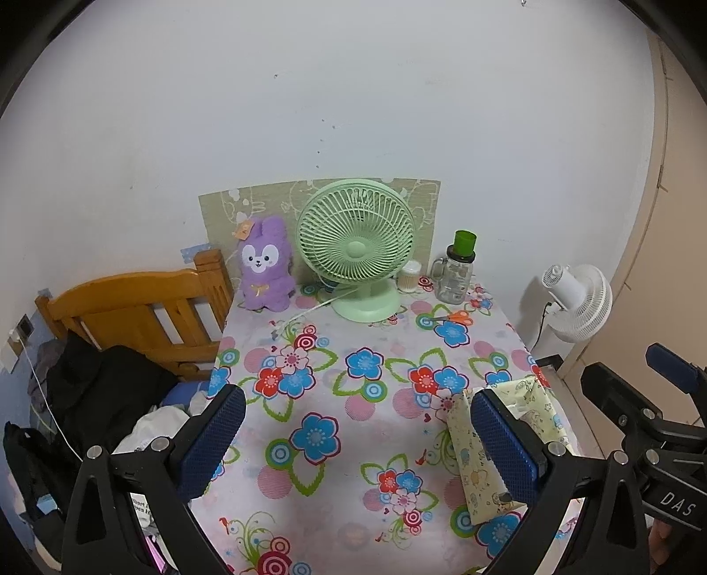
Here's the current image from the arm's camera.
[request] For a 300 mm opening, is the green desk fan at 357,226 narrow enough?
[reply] Yep
